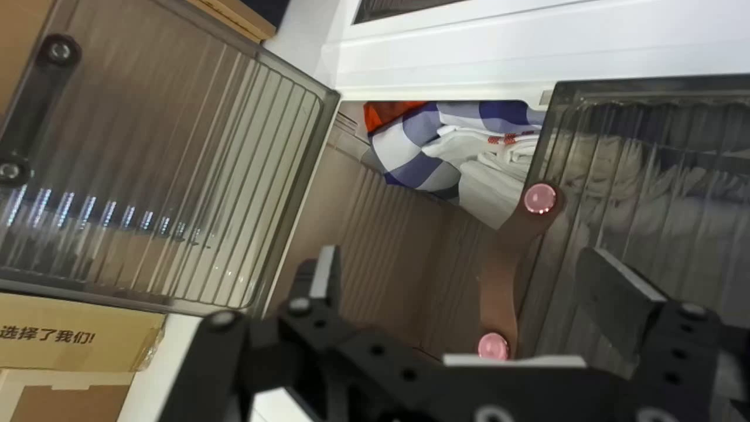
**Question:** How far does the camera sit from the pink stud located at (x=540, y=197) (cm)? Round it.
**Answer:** The pink stud located at (x=540, y=197) sits about 21 cm away.

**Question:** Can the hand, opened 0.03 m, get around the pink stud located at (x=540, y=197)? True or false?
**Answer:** True

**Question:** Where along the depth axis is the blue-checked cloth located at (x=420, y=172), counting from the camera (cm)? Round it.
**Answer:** 42 cm from the camera.

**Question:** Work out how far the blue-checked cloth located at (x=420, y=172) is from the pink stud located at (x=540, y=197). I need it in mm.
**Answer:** Best guess: 222 mm.

